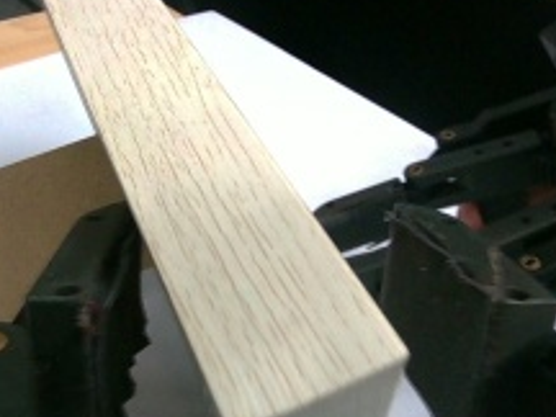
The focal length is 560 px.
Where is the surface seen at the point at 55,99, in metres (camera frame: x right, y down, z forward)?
(-0.161, -0.079, 0.390)

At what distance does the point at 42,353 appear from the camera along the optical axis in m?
0.071

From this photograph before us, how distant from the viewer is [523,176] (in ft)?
0.716

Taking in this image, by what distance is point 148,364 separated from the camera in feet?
0.847

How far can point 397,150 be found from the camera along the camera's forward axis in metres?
0.465

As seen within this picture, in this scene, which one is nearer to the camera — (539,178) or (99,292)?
(99,292)

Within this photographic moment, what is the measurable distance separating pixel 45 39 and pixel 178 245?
0.479 m

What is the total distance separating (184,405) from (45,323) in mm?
193

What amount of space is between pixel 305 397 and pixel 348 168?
373 mm

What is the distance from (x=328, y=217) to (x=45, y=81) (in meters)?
0.276

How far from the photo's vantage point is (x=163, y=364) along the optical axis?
0.260 m

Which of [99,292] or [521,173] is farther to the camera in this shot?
[521,173]

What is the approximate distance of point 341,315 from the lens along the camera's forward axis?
2.68 inches

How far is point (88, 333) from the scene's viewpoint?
70 mm

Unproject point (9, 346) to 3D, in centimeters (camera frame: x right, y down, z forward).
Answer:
(-3.3, 1.7, 6.5)

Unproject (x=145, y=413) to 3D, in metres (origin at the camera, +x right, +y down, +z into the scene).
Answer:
(-0.059, 0.091, 0.240)

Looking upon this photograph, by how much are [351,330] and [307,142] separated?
0.378m

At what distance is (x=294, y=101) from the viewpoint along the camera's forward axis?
48.0 cm

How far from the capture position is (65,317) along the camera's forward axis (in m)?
0.070

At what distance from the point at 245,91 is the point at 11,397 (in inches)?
16.91
